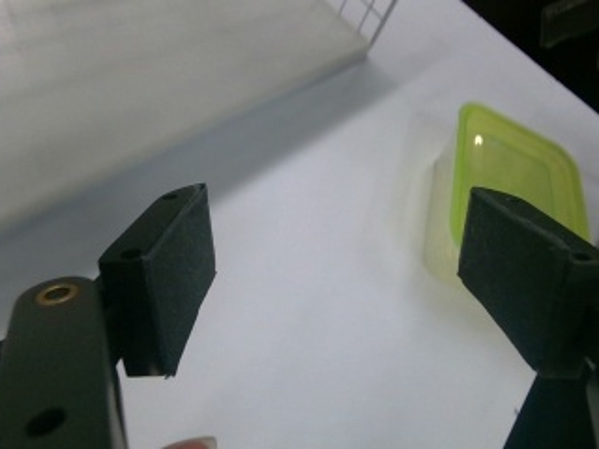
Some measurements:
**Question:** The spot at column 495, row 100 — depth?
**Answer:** 42.7 centimetres

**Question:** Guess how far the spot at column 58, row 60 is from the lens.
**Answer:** 25.1 centimetres

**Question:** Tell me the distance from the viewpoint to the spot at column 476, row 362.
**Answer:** 25.9 centimetres

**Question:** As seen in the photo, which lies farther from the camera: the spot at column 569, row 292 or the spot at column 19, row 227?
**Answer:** the spot at column 19, row 227

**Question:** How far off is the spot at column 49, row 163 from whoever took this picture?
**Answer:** 21.8 centimetres

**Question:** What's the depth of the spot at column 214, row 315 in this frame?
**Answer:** 22.1 centimetres

